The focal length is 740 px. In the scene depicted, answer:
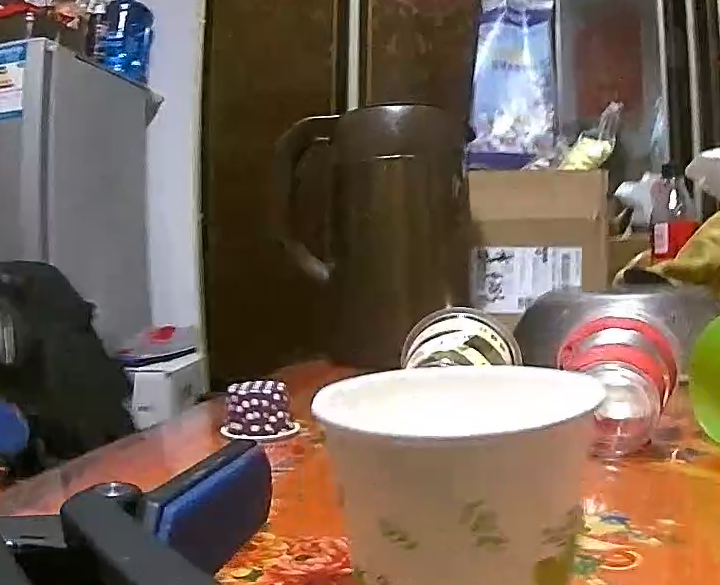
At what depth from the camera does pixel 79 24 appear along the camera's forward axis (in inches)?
62.56

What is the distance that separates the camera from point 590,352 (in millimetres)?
378

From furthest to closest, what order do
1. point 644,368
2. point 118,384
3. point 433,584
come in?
1. point 118,384
2. point 644,368
3. point 433,584

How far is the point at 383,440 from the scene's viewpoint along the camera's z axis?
150 millimetres

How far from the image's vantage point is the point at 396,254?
0.69 metres

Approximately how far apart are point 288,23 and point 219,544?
4.422ft

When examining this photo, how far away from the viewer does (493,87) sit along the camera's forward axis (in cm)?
121.5

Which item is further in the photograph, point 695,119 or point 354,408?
point 695,119

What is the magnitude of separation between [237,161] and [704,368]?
1117mm

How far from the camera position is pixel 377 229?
27.38 inches

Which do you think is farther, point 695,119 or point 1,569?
point 695,119

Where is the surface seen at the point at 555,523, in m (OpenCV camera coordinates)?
(0.041, 0.050, 0.152)

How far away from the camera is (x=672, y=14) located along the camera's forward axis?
3.931ft

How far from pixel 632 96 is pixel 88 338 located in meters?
1.02

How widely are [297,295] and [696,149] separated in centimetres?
77.3

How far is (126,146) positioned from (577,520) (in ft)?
5.97

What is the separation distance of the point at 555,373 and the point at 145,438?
339 millimetres

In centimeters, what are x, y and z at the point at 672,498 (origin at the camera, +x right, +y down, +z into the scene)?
(13.5, 9.3, 29.9)

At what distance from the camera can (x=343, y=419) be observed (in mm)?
160

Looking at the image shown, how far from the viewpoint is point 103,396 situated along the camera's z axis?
3.624ft

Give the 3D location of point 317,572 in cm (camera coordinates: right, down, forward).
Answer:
(-1.8, 10.2, 26.0)

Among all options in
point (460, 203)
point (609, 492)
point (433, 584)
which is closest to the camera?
point (433, 584)

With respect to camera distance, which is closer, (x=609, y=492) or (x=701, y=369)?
(x=609, y=492)
